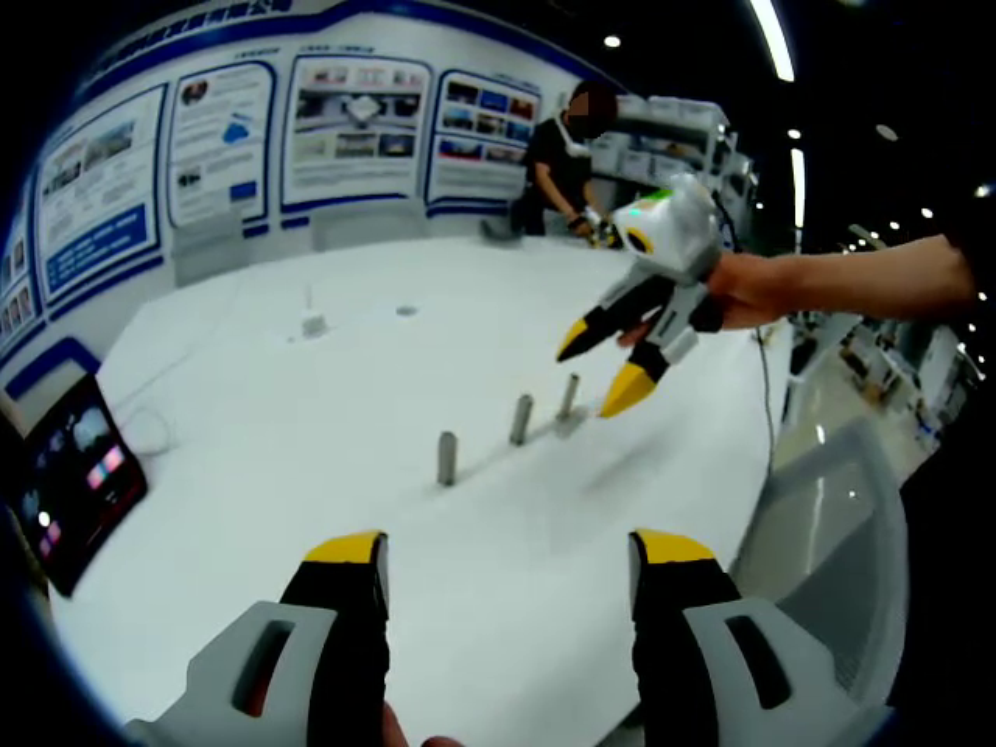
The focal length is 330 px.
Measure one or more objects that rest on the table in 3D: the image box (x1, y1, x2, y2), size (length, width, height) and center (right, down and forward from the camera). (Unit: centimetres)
- gray metal cylinder: [437, 431, 458, 487]; [1.6, 0.7, 5.4]; [-4.2, 7.5, 26.3] cm
- gray metal cylinder: [510, 394, 534, 447]; [1.5, 0.8, 5.4]; [2.2, 4.9, 31.6] cm

